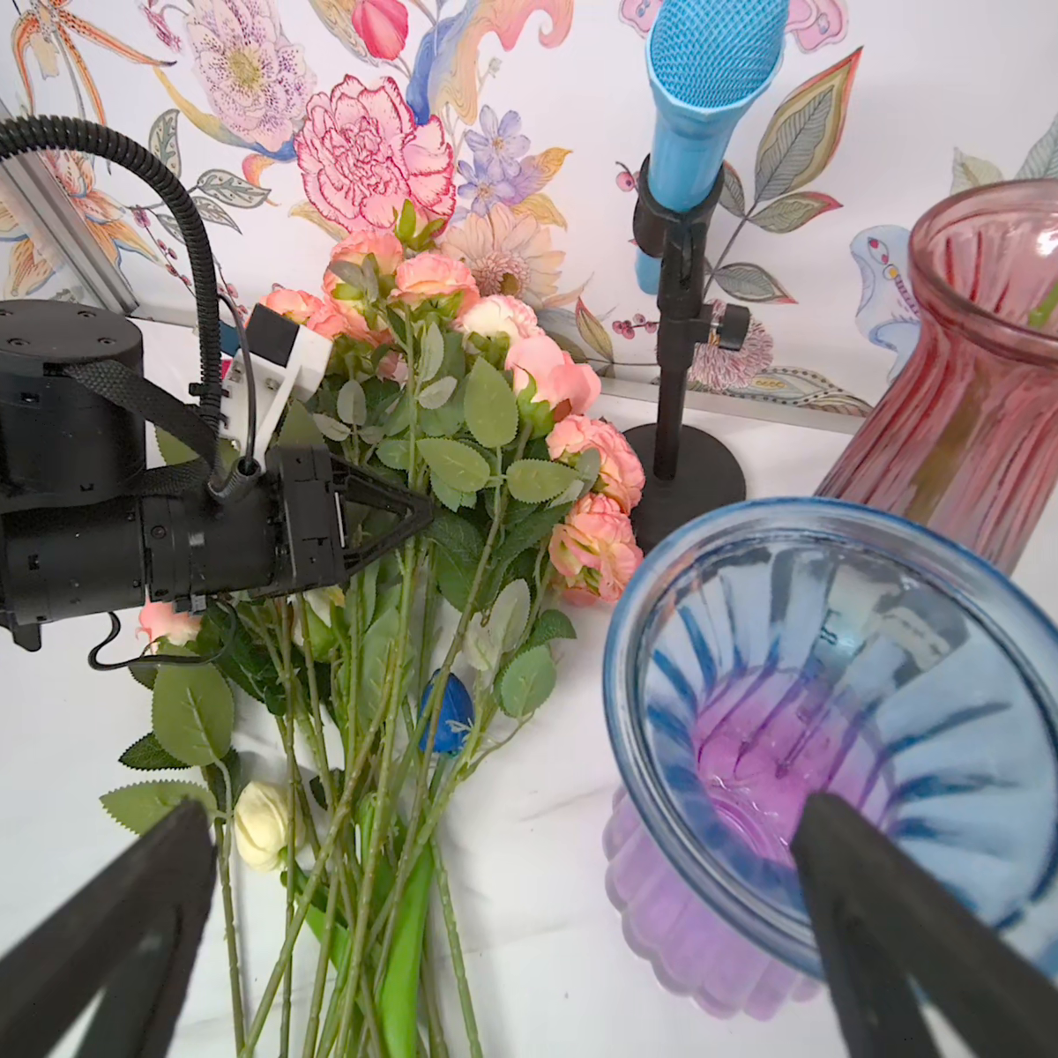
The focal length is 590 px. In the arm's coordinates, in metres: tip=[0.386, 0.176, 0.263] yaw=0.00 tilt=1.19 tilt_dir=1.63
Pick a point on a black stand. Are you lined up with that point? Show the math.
Black stand: at (693, 475)
Where the gripper would land if lowered vertically: (582, 991)
Offset right in the picture ≈ 0.103 m
Offset up in the picture ≈ 0.271 m
Picture right, in the arm's axes = (cos(yaw), sin(yaw)) = (cos(0.00), sin(0.00)) = (1.000, 0.000)
Picture up, in the arm's axes = (-sin(yaw), cos(yaw)) = (0.000, 1.000)
Move = offset right × picture right + offset up × picture up = 0.103 × (1.000, 0.000) + 0.271 × (0.000, 1.000) = (0.103, 0.271) m
Target = tip + move = (0.386, 0.176) + (0.103, 0.271) = (0.489, 0.447) m
Distance to move = √(0.103² + 0.271²) = 0.290 m
Lined up (within 0.02 m)? 0.290 ≥ 0.02, so no
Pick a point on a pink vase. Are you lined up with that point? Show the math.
Pink vase: at (957, 453)
Where the gripper would land if lowered vertically: (582, 991)
Offset right in the picture ≈ 0.177 m
Offset up in the picture ≈ 0.155 m
Picture right, in the arm's axes = (cos(yaw), sin(yaw)) = (cos(0.00), sin(0.00)) = (1.000, 0.000)
Picture up, in the arm's axes = (-sin(yaw), cos(yaw)) = (0.000, 1.000)
Move = offset right × picture right + offset up × picture up = 0.177 × (1.000, 0.000) + 0.155 × (0.000, 1.000) = (0.177, 0.155) m
Target = tip + move = (0.386, 0.176) + (0.177, 0.155) = (0.563, 0.331) m
Distance to move = √(0.177² + 0.155²) = 0.235 m
Lined up (within 0.02 m)? 0.235 ≥ 0.02, so no
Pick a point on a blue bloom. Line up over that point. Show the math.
Blue bloom: at (499, 145)
Where the gripper would land if lowered vertically: (582, 991)
Offset right in the picture ≈ -0.013 m
Offset up in the picture ≈ 0.444 m
Picture right, in the arm's axes = (cos(yaw), sin(yaw)) = (cos(0.00), sin(0.00)) = (1.000, 0.000)
Picture up, in the arm's axes = (-sin(yaw), cos(yaw)) = (0.000, 1.000)
Move = offset right × picture right + offset up × picture up = -0.013 × (1.000, 0.000) + 0.444 × (0.000, 1.000) = (-0.013, 0.444) m
Target = tip + move = (0.386, 0.176) + (-0.013, 0.444) = (0.373, 0.620) m
Distance to move = √((-0.013)² + 0.444²) = 0.444 m
Already lined up (within 0.02 m)? 0.444 ≥ 0.02, so no
